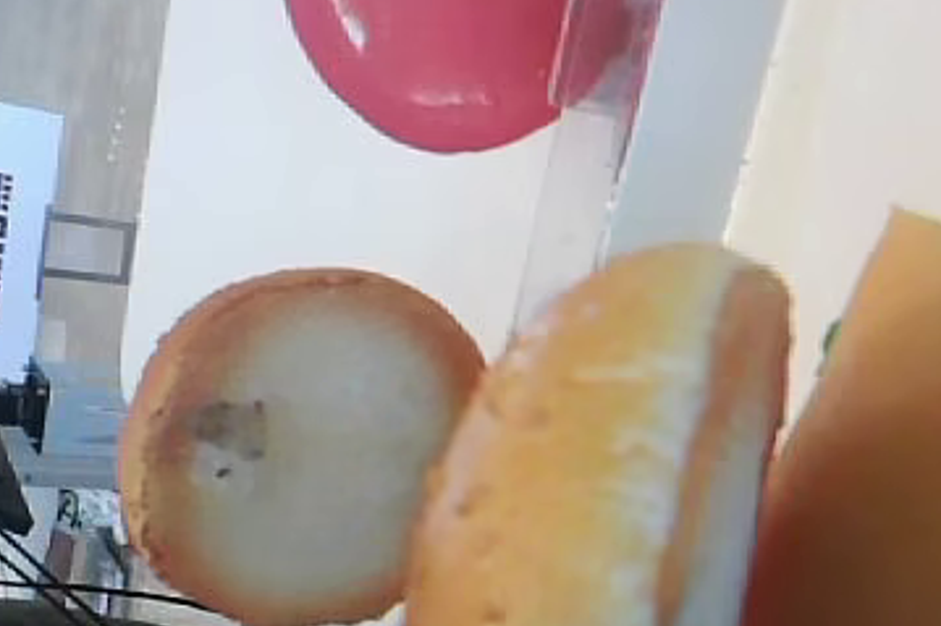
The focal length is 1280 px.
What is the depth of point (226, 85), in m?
0.567
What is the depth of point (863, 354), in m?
0.172
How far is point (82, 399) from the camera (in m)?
1.144
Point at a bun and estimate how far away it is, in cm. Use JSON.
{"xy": [300, 404], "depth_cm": 30.7}
